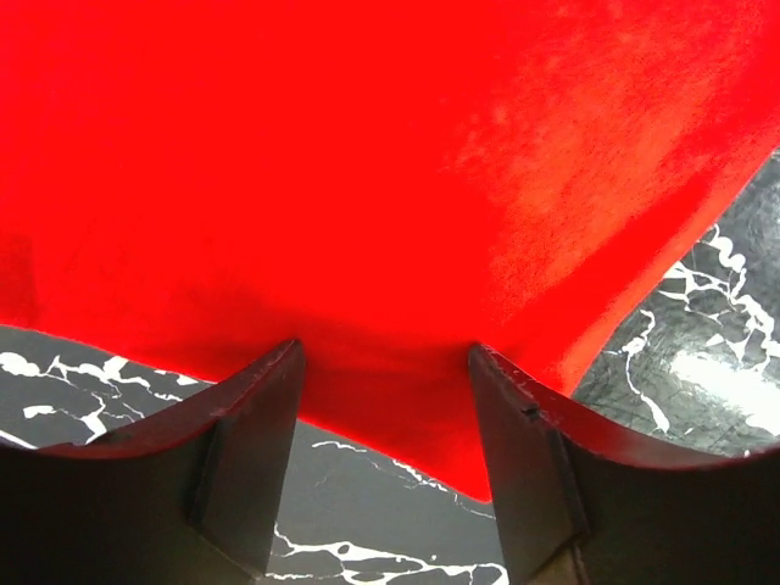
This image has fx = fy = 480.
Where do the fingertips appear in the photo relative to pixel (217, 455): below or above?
The fingertips appear above pixel (217, 455) in the photo.

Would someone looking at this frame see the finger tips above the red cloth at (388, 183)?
No.

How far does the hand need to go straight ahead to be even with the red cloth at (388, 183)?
Around 26 millimeters to go.

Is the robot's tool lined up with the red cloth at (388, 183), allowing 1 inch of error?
No

